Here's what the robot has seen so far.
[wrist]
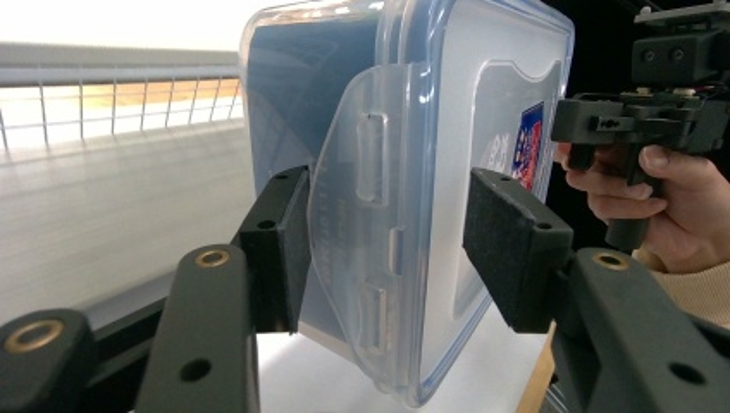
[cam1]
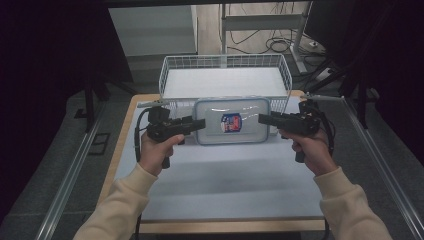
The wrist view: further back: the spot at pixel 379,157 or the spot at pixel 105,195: The spot at pixel 105,195
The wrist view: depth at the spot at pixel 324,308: 14.7 centimeters
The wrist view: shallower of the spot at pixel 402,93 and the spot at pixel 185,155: The spot at pixel 402,93
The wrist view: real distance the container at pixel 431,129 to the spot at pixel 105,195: 31.6 centimeters
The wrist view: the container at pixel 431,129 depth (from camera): 9.6 centimeters
